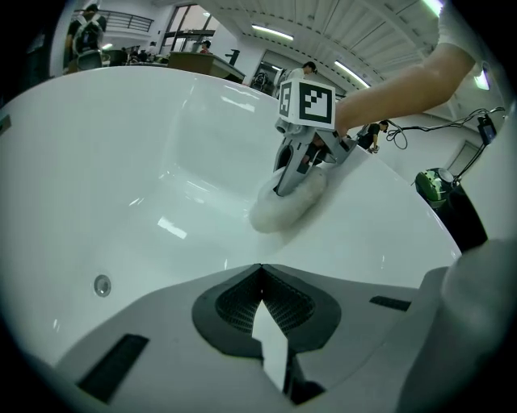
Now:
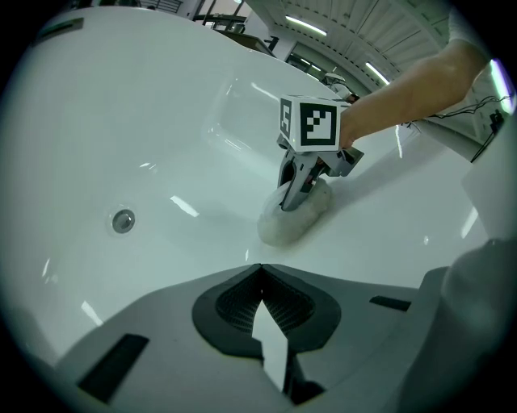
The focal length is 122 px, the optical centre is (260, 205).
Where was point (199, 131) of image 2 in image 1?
[156, 177]
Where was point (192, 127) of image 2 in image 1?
[148, 176]
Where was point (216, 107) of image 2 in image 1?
[170, 148]
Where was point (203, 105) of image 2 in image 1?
[154, 151]
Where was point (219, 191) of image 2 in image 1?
[178, 244]
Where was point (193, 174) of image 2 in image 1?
[153, 230]
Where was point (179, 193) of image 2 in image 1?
[143, 253]
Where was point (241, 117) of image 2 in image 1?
[196, 153]
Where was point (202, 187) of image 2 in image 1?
[162, 243]
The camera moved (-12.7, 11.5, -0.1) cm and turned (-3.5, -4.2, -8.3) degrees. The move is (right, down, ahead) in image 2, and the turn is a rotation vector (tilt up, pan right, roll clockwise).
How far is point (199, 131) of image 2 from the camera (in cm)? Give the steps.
Same point in image 1: (156, 177)
Lens distortion: too large to triangulate
Depth by eye ≈ 45.1 cm
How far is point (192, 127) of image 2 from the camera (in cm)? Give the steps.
Same point in image 1: (148, 176)
Lens distortion: too large to triangulate
Depth by eye ≈ 41.4 cm
